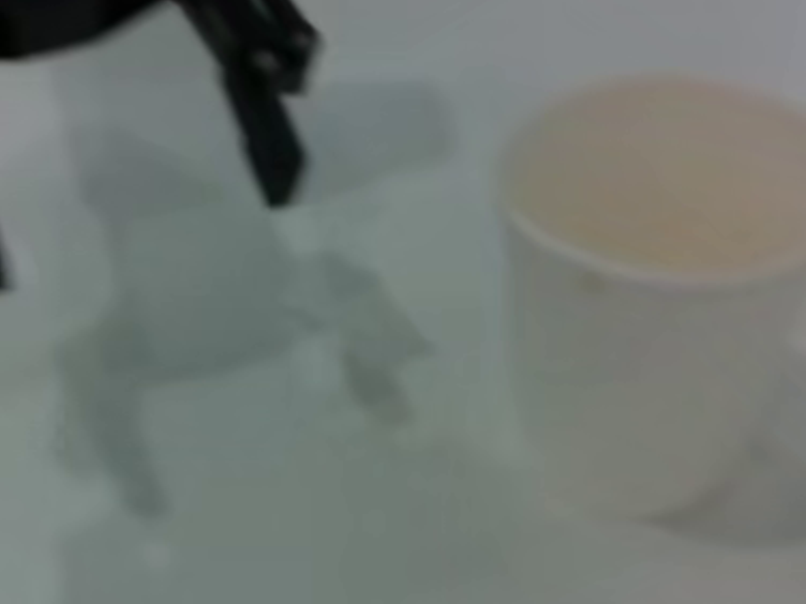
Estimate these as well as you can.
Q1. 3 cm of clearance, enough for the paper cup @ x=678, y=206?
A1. No.

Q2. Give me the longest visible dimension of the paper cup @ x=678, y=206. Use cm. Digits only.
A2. 10.4

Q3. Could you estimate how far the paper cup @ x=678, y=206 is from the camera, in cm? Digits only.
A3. 30.8

